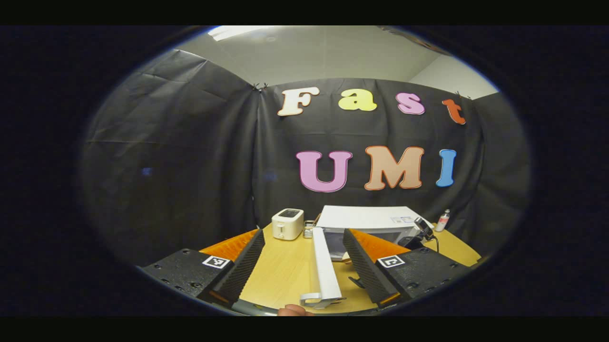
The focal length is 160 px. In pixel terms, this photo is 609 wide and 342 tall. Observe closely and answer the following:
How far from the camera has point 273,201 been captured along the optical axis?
0.94 metres

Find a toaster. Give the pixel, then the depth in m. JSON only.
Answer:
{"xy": [288, 223], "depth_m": 0.667}

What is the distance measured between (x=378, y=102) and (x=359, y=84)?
173mm

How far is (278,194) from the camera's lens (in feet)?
3.05

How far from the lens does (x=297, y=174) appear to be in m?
0.88

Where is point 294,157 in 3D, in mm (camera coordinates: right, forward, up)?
(-56, 867, 112)

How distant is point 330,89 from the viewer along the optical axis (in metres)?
0.76

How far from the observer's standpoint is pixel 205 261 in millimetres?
62

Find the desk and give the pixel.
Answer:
(280,275)

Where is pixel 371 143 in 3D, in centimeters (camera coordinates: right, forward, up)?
(36.8, 75.9, 19.3)

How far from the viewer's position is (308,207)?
2.941 ft

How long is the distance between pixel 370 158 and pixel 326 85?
555mm

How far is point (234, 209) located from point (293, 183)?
41.0 cm

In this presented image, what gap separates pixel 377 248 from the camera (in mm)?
92

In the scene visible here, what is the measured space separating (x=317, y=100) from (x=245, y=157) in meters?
0.59

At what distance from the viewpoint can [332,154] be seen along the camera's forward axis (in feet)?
2.66

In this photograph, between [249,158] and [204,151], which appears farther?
[249,158]
